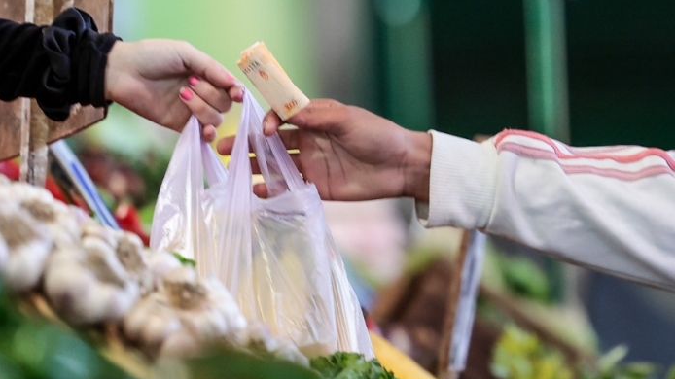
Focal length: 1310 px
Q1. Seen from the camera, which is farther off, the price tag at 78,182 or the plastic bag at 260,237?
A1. price tag

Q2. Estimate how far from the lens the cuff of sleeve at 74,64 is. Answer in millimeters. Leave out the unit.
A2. 1132

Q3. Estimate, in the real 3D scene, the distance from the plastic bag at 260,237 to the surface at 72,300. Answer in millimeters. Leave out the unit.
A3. 325

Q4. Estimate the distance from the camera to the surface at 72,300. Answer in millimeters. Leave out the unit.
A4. 699

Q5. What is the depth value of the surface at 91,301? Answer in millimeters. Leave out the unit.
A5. 699

